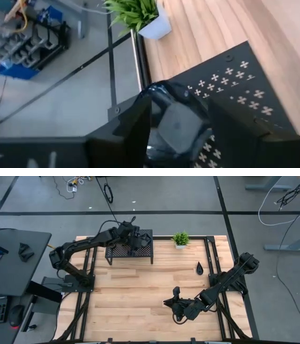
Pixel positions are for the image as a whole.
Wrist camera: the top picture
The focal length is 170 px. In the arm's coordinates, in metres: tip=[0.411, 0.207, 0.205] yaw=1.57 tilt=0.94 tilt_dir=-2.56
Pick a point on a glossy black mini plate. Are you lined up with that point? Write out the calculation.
Glossy black mini plate: pixel (175, 123)
Going straight down, the gripper lands at: (253, 127)
Error right in the image ≈ -0.034 m
Error up in the image ≈ -0.005 m, ignoring height (the point only appears above the landing spot because of the viewpoint)
Image right, in the arm's axes = (cos(yaw), sin(yaw)) = (cos(1.57), sin(1.57)) = (0.001, 1.000)
Image up, in the arm's axes = (-sin(yaw), cos(yaw)) = (-1.000, 0.001)
Move = error right × image right + error up × image up = -0.034 × (0.001, 1.000) + (-0.005) × (-1.000, 0.001) = (0.005, -0.034) m
New position = tip + move = (0.411, 0.207) + (0.005, -0.034) = (0.416, 0.173) m
Distance to move = √(0.005² + (-0.034)²) = 0.034 m
Lined up (within 0.02 m)? 0.034 ≥ 0.02, so no
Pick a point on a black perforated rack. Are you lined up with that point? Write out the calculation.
Black perforated rack: pixel (244, 84)
Going straight down, the gripper lands at: (253, 127)
Error right in the image ≈ 0.024 m, ignoring height (the point only appears left of the landing spot because of the viewpoint)
Error up in the image ≈ 0.029 m
Image right, in the arm's axes = (cos(yaw), sin(yaw)) = (cos(1.57), sin(1.57)) = (0.001, 1.000)
Image up, in the arm's axes = (-sin(yaw), cos(yaw)) = (-1.000, 0.001)
Move = error right × image right + error up × image up = 0.024 × (0.001, 1.000) + 0.029 × (-1.000, 0.001) = (-0.029, 0.024) m
New position = tip + move = (0.411, 0.207) + (-0.029, 0.024) = (0.382, 0.231) m
Distance to move = √((-0.029)² + 0.024²) = 0.038 m
Lined up (within 0.02 m)? 0.038 ≥ 0.02, so no
